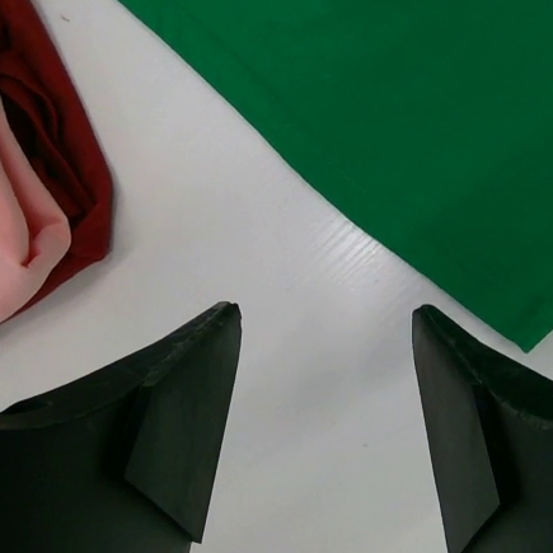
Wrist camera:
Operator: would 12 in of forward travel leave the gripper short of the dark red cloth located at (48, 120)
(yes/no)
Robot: no
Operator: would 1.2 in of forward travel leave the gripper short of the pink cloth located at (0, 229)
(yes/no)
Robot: yes
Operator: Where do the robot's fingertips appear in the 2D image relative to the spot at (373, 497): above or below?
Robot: above
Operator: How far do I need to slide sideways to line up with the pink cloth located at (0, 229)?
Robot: 16 cm to the left
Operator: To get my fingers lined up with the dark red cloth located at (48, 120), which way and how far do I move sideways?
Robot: 16 cm to the left
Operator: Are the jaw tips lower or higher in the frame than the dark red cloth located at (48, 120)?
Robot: lower
